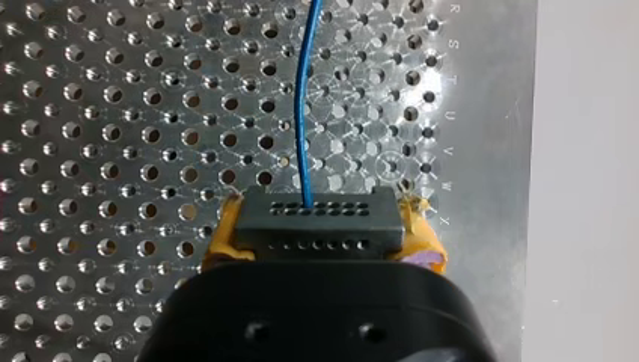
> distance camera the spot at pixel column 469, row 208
0.260 m
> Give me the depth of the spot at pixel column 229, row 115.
0.244 m
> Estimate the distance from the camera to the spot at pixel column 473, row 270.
0.260 m
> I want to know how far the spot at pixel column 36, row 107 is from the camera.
0.234 m
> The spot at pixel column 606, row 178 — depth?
0.273 m
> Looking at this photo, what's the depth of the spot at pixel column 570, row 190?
0.270 m
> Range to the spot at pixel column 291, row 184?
0.248 m
